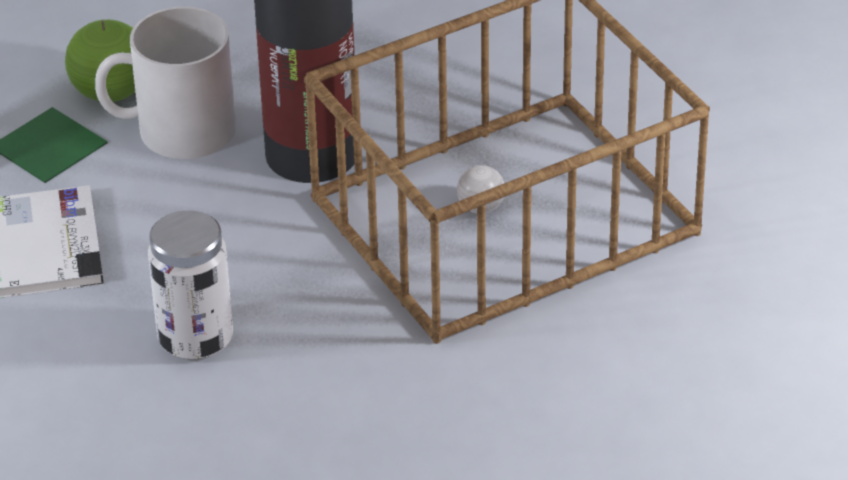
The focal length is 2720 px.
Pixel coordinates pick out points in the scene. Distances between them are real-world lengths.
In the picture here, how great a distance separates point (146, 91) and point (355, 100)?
8.07 inches

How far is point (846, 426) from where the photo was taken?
2273 millimetres

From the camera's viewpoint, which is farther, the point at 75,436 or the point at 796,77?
the point at 796,77

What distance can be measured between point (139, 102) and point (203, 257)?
31.3 centimetres

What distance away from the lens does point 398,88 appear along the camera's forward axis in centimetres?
247.0

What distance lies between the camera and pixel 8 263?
2426 millimetres

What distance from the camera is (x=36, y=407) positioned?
230.6 cm

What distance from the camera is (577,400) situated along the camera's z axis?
2.30 meters

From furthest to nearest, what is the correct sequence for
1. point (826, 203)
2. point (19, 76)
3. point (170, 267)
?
point (19, 76), point (826, 203), point (170, 267)

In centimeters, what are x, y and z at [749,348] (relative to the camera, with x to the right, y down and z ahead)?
(28.1, 9.4, 234.5)

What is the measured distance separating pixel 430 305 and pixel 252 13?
469 mm

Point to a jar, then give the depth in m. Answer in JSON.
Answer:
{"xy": [190, 284], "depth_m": 2.282}

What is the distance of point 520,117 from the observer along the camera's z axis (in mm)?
2573

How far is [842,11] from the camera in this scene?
2.71 metres

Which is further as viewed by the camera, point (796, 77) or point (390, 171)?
point (796, 77)

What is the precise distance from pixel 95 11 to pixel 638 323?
2.287ft

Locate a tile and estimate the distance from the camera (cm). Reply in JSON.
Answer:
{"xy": [49, 144], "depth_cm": 256.6}

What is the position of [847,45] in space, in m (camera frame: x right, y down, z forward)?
(0.416, -0.191, 2.665)

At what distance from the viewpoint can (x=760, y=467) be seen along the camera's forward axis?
2239 mm
